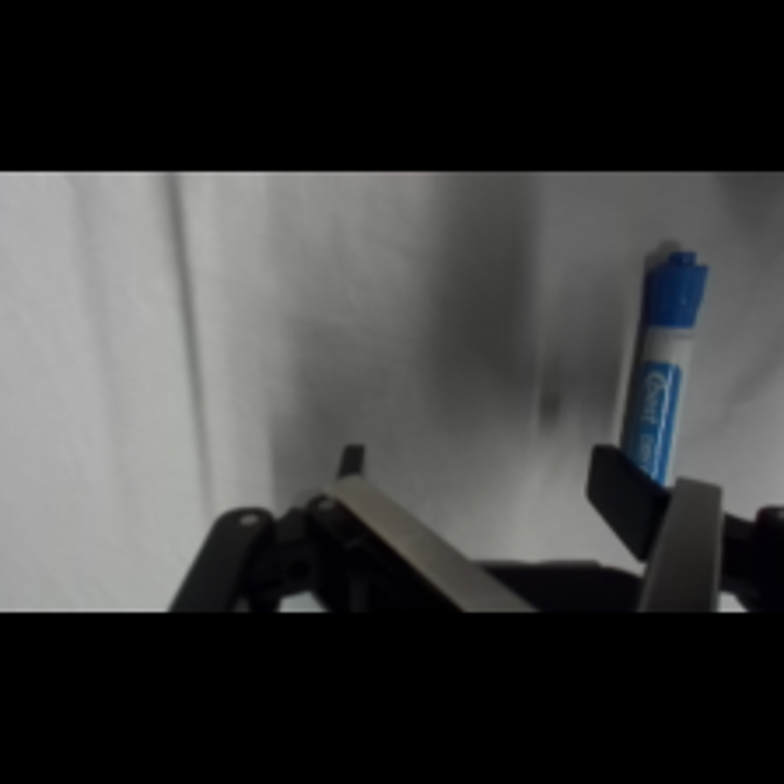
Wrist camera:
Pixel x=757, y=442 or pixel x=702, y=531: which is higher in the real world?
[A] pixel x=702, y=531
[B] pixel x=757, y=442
[A] pixel x=702, y=531
